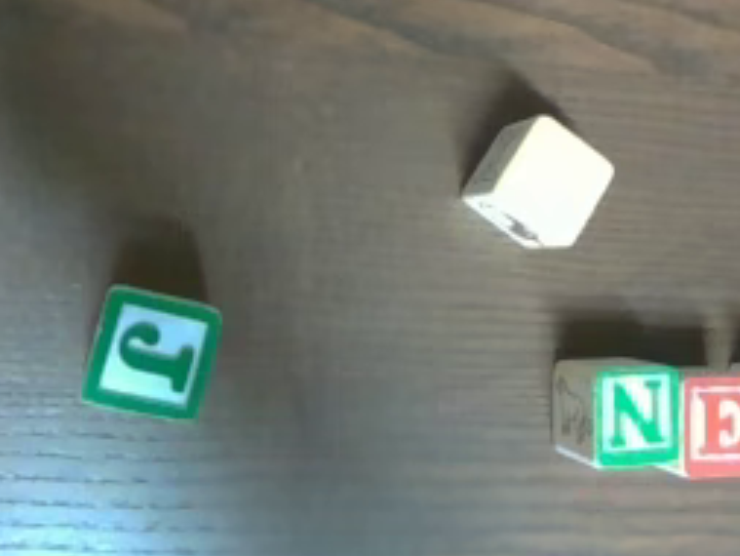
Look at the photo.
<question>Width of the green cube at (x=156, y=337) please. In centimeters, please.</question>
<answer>Around 2.9 cm</answer>
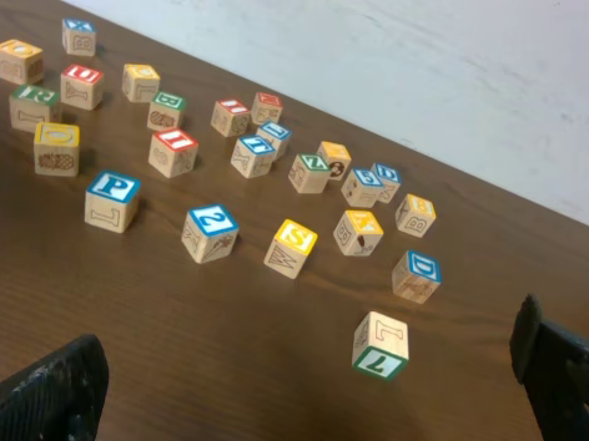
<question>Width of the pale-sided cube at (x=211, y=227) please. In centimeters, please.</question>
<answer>Around 4.3 cm</answer>
